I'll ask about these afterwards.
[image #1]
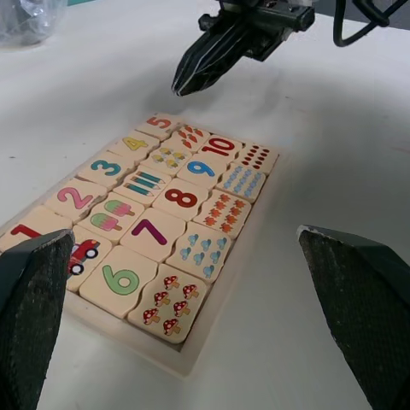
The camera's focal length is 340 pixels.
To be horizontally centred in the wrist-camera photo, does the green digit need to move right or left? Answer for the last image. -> right
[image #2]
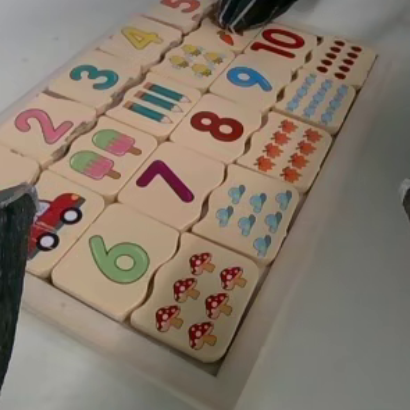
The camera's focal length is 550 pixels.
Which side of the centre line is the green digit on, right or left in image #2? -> left
